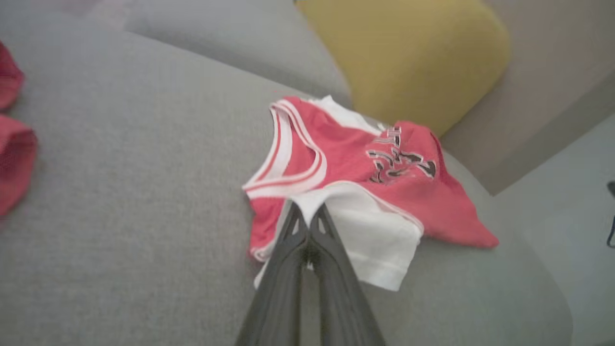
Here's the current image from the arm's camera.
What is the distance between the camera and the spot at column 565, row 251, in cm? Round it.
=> 69 cm
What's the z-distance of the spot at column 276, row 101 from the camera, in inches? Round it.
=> 13 in
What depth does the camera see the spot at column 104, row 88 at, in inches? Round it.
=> 8 in
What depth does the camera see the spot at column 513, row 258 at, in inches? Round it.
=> 15 in
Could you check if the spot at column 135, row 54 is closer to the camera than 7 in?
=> nope
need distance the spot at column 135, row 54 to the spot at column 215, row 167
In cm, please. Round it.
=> 18 cm
